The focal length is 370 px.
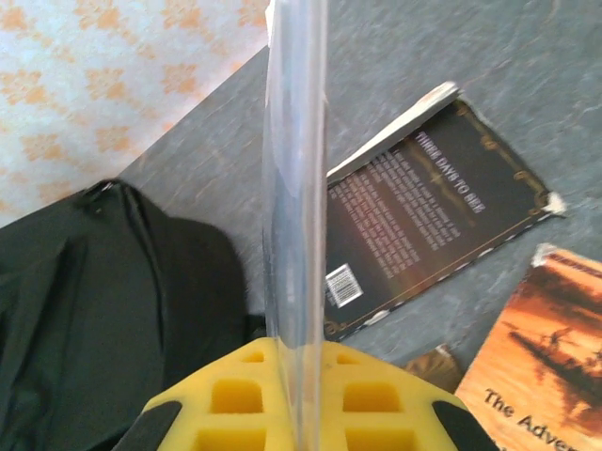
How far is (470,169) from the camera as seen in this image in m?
0.292

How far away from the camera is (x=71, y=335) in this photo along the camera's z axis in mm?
362

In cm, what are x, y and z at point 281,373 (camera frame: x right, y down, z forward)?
(-0.5, 3.0, 7.3)

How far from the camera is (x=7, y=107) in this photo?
46.7 cm

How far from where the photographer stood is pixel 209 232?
410 mm

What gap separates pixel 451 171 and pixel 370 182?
0.227 feet

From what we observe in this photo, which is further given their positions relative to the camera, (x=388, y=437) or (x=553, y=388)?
(x=553, y=388)

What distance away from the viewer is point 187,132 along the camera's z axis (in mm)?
528

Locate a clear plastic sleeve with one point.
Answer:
(296, 169)

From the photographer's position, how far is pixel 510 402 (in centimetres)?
21.9

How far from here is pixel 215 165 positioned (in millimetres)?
471

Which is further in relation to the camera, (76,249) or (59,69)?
(59,69)

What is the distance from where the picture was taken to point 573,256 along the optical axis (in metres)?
0.233

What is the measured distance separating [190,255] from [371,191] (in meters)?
0.178

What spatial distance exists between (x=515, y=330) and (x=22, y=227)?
1.781 ft

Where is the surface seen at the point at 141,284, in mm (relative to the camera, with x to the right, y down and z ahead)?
(-138, 52, 309)

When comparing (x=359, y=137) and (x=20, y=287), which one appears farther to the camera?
(x=20, y=287)

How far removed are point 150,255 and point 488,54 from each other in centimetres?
34.8
